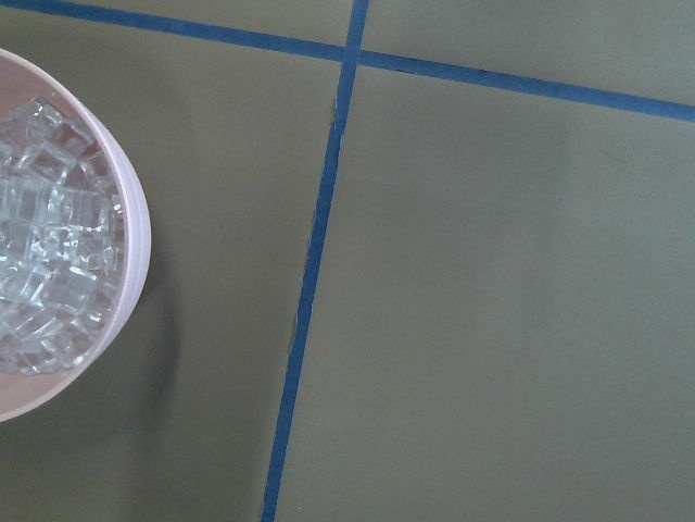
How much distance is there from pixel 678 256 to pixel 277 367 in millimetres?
280

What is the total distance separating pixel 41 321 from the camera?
29.7 cm

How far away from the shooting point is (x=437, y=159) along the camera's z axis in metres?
0.338

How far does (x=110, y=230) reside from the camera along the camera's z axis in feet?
0.978

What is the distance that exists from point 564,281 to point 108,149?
28.8 centimetres

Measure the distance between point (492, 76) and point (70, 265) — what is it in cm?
29.1

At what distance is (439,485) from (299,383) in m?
0.120

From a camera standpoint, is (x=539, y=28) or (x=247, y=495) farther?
(x=247, y=495)

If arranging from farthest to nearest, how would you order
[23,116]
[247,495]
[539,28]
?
[247,495] → [539,28] → [23,116]

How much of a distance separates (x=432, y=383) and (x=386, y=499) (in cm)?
8.8

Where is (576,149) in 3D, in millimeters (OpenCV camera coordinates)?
(151, -73, 334)

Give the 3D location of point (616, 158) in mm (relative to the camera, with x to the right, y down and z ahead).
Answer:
(177, -67, 333)

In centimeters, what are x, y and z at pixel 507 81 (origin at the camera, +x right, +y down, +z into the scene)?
(10.5, -11.8, 33.4)

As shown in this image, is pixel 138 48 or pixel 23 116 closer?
pixel 23 116

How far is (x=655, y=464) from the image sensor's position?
34.1cm

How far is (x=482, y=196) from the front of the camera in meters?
0.338

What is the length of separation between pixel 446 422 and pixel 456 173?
17.0 centimetres

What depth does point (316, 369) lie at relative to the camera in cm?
34.8

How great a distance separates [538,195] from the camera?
13.23 inches

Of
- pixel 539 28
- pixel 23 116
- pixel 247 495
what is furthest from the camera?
pixel 247 495

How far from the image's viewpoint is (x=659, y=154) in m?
0.332

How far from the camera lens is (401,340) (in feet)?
1.131
